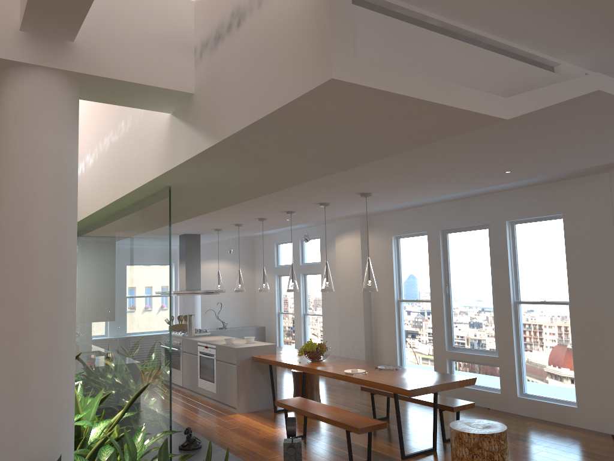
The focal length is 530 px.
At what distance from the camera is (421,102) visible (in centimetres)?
191

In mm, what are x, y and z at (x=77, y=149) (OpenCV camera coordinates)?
(-1030, -364, 2382)

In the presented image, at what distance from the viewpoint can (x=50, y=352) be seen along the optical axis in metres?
2.17

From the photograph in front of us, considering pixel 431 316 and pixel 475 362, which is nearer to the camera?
pixel 475 362

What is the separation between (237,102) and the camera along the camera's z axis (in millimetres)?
2204

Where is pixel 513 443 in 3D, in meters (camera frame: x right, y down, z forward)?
(2.04, 2.11, 5.26)

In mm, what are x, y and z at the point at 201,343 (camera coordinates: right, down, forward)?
(-1546, 1660, 7810)

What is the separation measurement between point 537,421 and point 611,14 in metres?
5.12

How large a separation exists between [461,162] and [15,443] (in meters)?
3.38

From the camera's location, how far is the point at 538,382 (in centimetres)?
626

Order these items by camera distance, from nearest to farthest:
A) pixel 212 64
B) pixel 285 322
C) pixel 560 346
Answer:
pixel 212 64 → pixel 560 346 → pixel 285 322

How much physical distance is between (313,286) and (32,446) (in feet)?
27.1

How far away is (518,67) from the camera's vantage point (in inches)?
96.2

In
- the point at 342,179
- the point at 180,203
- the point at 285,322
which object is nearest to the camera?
the point at 180,203

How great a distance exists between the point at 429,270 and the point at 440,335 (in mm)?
963

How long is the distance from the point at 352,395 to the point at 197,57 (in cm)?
619

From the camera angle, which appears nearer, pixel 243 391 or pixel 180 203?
pixel 180 203

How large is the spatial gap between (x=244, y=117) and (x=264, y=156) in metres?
0.51

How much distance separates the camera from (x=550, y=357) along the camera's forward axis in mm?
6149

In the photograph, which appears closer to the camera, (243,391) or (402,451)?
(402,451)

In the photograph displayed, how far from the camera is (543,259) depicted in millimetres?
6295

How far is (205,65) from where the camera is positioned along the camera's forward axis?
98.4 inches

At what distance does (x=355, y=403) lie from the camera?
719cm
